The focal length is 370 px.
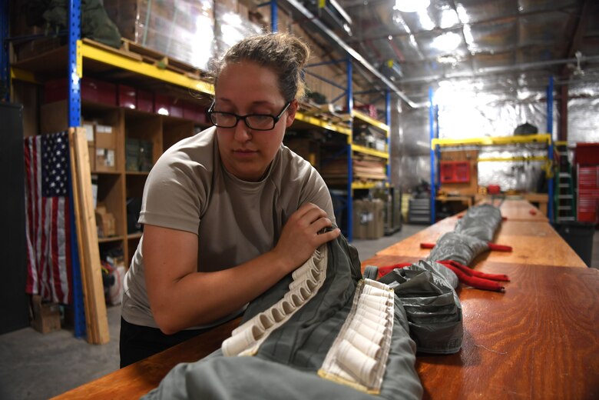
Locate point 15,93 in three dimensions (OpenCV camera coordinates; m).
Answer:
(-2.48, -0.93, 3.22)

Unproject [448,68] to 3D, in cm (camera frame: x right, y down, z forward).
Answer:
(406, -358, 1009)

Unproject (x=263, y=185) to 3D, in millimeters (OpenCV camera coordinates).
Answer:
(-109, -43, 1124)

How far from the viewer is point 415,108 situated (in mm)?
11320

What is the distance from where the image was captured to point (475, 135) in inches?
427

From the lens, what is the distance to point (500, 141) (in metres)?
8.25

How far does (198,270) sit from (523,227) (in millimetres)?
2929

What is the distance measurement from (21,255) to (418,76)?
10.1 meters

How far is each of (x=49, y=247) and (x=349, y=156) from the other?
4.87m

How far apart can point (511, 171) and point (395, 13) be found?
229 inches

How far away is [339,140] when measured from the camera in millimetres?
7281

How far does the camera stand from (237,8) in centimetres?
409

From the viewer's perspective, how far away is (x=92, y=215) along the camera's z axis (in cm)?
267

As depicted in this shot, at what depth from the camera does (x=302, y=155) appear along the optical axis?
6.27 m

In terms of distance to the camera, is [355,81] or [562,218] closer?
[562,218]

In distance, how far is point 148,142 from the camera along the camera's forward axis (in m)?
3.92

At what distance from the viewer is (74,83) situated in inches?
99.8

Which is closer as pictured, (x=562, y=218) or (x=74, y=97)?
(x=74, y=97)

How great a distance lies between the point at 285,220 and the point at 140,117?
11.2ft

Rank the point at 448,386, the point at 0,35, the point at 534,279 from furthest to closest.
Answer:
the point at 0,35, the point at 534,279, the point at 448,386

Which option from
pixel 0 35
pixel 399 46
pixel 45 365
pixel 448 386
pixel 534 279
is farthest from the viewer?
pixel 399 46

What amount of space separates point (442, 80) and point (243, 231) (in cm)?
1066
